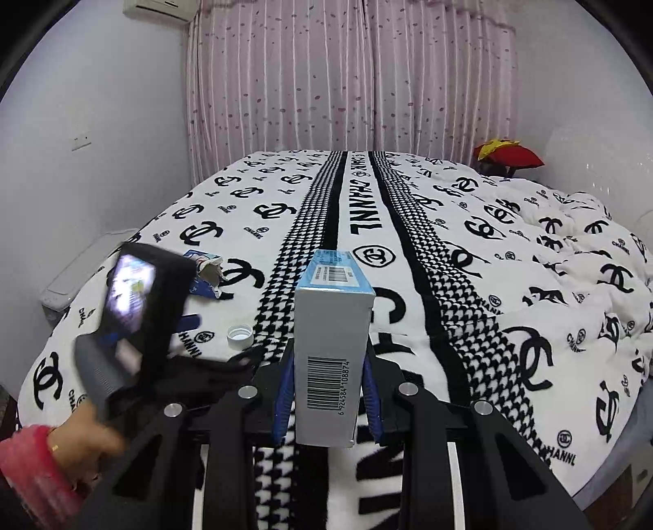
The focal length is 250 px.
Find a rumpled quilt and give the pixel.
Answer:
(571,253)

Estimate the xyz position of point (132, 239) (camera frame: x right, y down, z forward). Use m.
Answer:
(-0.536, -0.122, 0.526)

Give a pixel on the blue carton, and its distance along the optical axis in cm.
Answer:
(206, 275), 32.5 cm

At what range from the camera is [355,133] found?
1791 millimetres

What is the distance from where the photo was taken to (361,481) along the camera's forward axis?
164 mm

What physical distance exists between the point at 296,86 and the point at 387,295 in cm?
211.0

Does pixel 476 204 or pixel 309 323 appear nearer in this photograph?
pixel 309 323

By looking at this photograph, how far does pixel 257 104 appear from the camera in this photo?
67.09 inches

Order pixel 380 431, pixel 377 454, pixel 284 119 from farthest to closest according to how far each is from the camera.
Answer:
1. pixel 284 119
2. pixel 377 454
3. pixel 380 431

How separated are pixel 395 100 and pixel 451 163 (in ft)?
3.18

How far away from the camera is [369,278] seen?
0.37m

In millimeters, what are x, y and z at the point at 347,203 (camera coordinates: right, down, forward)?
(47, -203, 614)

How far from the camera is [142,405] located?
0.11 metres

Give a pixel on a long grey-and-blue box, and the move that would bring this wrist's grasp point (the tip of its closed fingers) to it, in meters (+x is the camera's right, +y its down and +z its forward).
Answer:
[333, 343], offset (0.001, -0.014, -0.033)

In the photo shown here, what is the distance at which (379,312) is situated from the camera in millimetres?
315

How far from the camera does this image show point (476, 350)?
9.93 inches

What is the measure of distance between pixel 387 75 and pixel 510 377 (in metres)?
2.20

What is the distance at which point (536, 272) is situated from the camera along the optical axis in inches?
15.17

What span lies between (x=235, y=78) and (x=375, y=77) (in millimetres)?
1196

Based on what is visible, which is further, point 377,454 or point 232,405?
point 377,454

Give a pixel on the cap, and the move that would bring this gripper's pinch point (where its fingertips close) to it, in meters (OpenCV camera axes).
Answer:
(240, 335), offset (-0.105, 0.025, 0.150)
